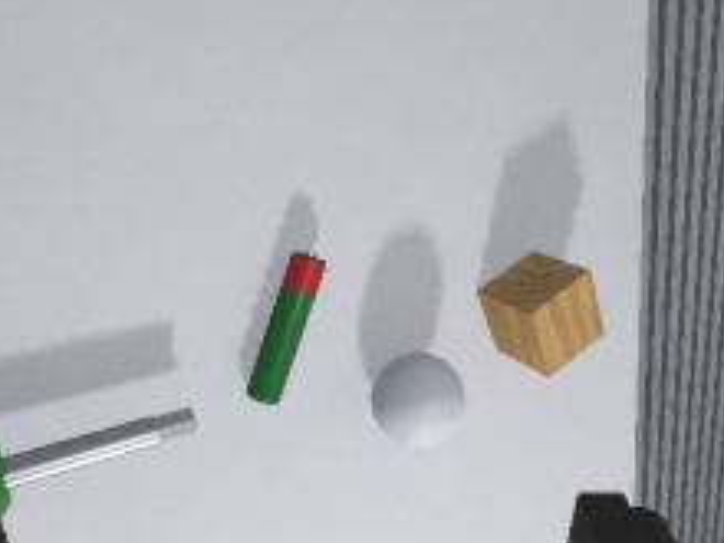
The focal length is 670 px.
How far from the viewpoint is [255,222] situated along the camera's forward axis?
186 mm

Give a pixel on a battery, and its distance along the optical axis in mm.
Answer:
(284, 327), 188 mm

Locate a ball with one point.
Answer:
(419, 399)

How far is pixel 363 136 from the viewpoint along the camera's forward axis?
0.643 ft

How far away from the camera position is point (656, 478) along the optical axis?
164.3cm

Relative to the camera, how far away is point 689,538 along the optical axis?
1.810 meters

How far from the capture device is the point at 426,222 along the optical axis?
0.705ft

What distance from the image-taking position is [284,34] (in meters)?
0.177

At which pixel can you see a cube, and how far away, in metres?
(541,310), 0.212 metres
